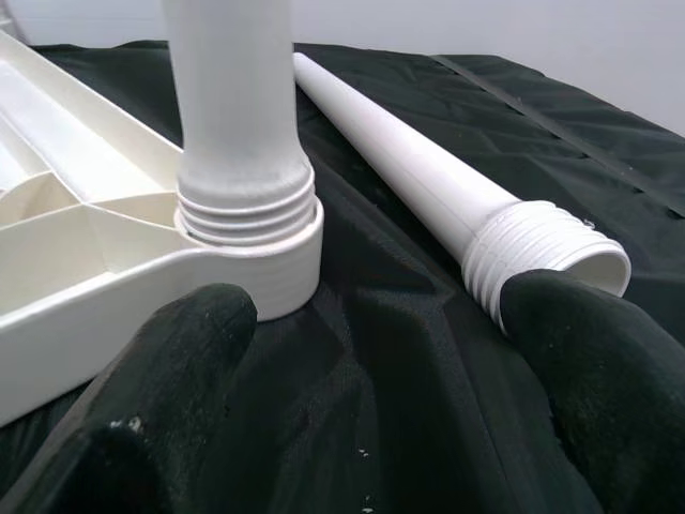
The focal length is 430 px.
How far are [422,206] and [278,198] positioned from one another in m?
0.08

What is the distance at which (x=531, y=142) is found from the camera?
0.33m

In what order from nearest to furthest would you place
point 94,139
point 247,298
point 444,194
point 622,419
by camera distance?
point 622,419, point 247,298, point 444,194, point 94,139

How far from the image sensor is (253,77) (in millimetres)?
123

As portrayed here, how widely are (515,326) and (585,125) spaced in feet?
1.15

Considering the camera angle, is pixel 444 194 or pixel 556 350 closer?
pixel 556 350

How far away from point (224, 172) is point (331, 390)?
0.254 feet

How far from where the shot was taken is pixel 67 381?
0.14m

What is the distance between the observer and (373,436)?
127 millimetres

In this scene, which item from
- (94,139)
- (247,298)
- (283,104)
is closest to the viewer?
(247,298)

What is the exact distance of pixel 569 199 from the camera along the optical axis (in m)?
0.25

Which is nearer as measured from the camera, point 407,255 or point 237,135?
point 237,135

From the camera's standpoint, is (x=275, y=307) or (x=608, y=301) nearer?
(x=608, y=301)

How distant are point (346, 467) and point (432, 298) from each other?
0.241 feet

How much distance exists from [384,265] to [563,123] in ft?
0.92

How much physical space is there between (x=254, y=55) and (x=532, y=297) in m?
0.10

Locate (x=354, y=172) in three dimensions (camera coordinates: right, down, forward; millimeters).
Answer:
(8, -48, 272)

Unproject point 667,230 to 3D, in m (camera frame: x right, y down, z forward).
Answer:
(0.172, -0.010, 0.228)

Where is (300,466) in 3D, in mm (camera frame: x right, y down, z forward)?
(-12, 60, 120)

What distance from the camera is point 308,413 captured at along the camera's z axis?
133 millimetres

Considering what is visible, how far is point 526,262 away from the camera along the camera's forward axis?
0.15 m

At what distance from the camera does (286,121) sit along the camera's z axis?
0.14 meters

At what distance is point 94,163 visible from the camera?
0.26m
